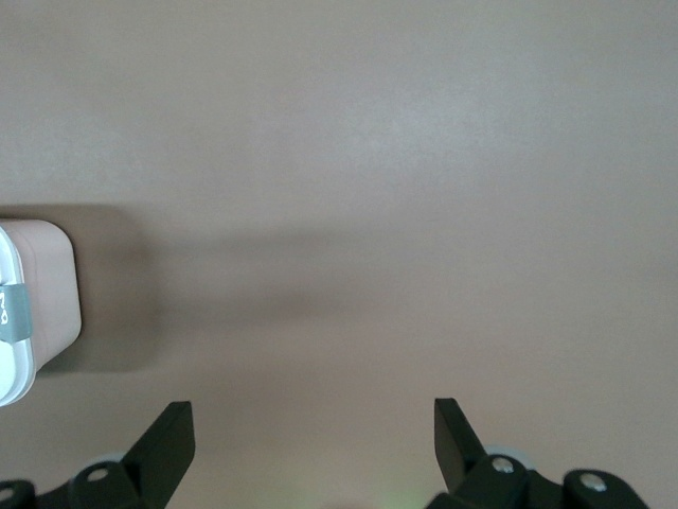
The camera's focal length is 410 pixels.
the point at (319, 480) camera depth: 0.668 meters.
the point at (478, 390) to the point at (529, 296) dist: 0.164 meters.
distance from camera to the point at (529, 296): 0.597 meters.
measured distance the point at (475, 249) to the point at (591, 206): 0.171 meters.
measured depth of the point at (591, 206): 0.570 meters.
